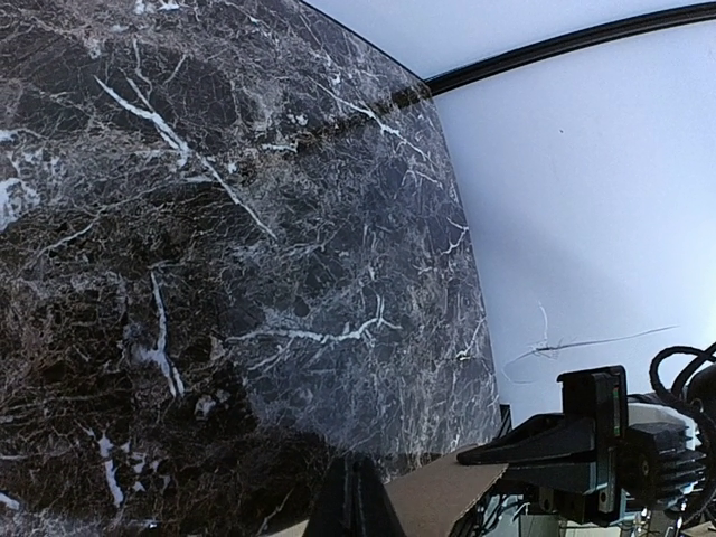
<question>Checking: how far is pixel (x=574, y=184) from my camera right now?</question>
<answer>0.652 m</answer>
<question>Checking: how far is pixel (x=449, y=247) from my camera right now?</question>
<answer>0.597 m</answer>
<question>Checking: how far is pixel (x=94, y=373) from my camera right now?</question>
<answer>0.157 m</answer>
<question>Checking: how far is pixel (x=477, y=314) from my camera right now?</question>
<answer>0.665 m</answer>
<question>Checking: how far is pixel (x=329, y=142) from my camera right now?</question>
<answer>0.365 m</answer>
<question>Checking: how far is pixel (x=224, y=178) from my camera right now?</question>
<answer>0.250 m</answer>
